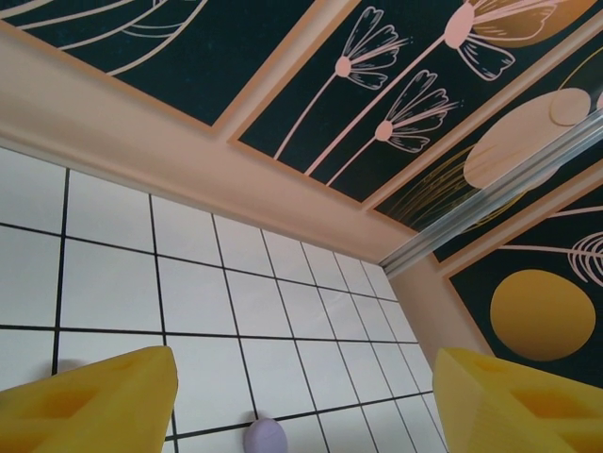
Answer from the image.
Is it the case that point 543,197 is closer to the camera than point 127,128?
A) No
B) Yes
A
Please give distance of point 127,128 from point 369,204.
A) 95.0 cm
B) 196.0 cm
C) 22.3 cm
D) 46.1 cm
D
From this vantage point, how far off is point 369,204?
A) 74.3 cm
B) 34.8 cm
A
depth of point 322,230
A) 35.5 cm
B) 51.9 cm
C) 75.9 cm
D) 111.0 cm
C
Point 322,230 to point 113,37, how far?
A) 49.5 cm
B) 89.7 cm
A
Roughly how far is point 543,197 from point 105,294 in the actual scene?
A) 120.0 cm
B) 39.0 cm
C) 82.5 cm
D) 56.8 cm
C
